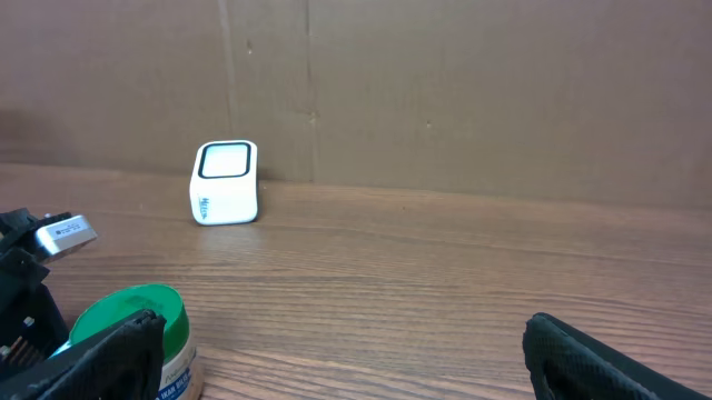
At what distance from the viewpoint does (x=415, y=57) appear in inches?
21.53

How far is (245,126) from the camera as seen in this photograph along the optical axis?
0.640 metres

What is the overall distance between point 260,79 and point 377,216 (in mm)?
301

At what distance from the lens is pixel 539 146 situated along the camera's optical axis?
56.9 cm

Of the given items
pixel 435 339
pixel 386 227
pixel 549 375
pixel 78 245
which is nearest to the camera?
pixel 549 375

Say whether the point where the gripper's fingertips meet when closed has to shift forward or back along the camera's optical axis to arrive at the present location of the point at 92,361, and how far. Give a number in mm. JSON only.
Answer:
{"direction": "back", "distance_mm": 25}

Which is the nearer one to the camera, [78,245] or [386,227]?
[78,245]

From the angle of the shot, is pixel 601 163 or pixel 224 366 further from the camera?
pixel 601 163

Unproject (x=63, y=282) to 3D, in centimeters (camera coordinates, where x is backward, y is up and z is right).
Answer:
(-39.7, -9.4, -32.1)

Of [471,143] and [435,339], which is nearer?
[435,339]

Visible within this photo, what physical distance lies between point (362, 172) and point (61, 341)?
0.466m

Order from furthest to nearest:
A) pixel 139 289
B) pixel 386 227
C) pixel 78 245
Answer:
1. pixel 386 227
2. pixel 78 245
3. pixel 139 289

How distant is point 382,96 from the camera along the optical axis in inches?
22.79

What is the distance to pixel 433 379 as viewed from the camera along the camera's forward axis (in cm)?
29.2

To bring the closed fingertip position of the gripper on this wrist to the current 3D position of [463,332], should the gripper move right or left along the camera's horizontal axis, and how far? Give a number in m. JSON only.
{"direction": "right", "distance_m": 0.104}

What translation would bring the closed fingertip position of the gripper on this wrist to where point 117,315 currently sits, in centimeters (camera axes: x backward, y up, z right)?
(-14.5, -4.3, -15.8)

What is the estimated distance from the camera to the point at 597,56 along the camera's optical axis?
1.654 ft

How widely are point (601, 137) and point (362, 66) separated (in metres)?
0.383

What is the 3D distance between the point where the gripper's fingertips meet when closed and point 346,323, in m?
0.267

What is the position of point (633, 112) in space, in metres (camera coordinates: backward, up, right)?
(-0.526, 0.127, 0.413)

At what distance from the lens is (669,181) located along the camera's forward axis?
55.7 centimetres

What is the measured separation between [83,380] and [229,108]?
61.8cm

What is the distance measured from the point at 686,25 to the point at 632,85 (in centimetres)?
8.6

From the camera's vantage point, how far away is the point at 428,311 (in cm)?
36.4

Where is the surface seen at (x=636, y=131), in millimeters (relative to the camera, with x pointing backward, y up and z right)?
(-535, 101, 426)

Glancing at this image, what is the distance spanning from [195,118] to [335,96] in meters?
0.265

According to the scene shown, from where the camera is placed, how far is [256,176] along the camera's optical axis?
1.728 feet
